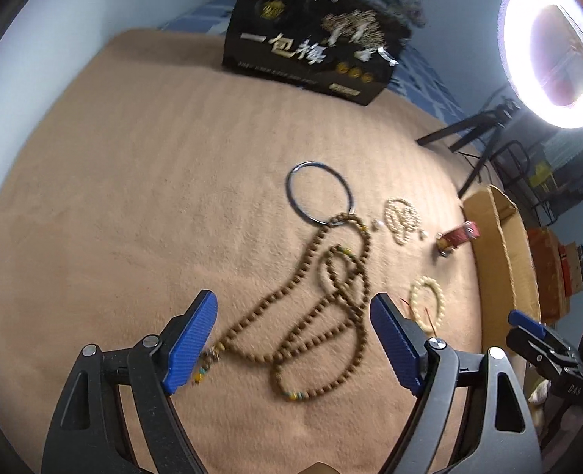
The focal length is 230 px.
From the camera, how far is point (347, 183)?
23.7 cm

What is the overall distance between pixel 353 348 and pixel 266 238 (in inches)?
4.61

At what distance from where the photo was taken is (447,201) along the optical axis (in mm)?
300

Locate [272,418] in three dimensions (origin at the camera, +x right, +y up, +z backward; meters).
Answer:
(-0.014, -0.136, -0.136)

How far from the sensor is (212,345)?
0.469 feet

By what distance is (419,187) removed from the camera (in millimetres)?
283

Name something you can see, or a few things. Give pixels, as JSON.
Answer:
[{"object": "metal ring", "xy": [318, 192]}]

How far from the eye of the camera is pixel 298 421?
0.460ft

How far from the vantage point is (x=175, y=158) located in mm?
184

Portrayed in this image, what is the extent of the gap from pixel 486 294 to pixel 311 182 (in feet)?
0.95

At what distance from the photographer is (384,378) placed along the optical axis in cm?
17.1

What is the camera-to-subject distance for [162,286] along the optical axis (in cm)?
14.7

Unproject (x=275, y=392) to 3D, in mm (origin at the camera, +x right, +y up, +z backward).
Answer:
(-12, -115, -145)

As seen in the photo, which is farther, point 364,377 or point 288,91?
point 288,91

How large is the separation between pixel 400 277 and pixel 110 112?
1.189 feet

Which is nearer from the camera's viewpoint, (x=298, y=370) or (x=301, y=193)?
(x=298, y=370)

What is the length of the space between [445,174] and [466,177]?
9.3 centimetres

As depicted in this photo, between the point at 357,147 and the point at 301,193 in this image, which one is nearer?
the point at 301,193
